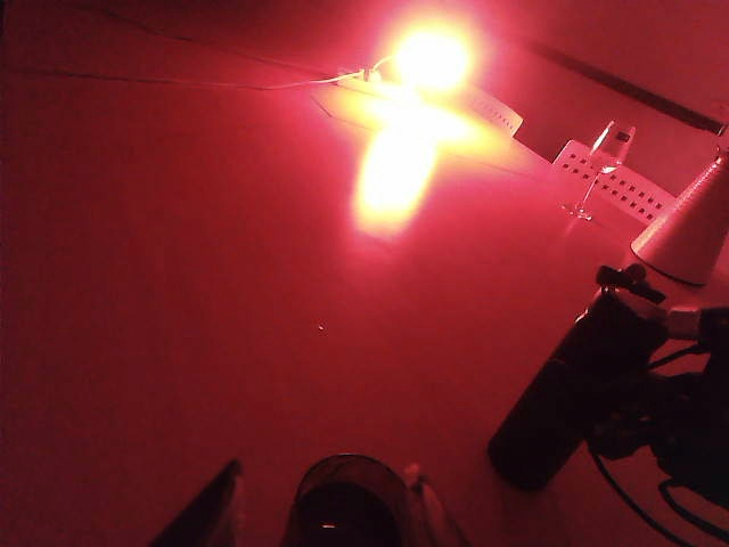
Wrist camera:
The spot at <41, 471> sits 37.6 cm from the camera.
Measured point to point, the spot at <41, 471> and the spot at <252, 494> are 15.2 cm apart.
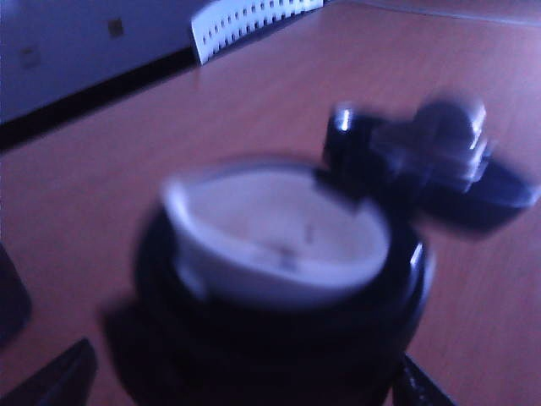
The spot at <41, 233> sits 36.9 cm from the camera.
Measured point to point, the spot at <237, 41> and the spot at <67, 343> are 72.0 cm apart.
